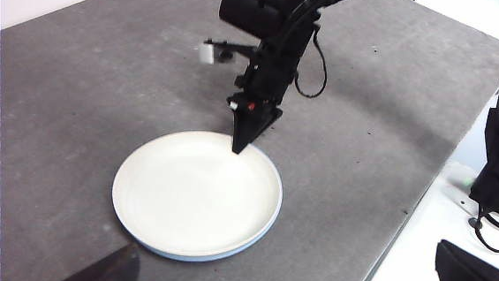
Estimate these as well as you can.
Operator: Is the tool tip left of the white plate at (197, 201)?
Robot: no
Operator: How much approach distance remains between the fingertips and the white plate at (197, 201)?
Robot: 37.7 cm
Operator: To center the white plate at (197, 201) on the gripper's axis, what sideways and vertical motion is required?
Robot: left by 12.4 cm / down by 17.2 cm
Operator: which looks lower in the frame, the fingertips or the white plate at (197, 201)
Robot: the fingertips
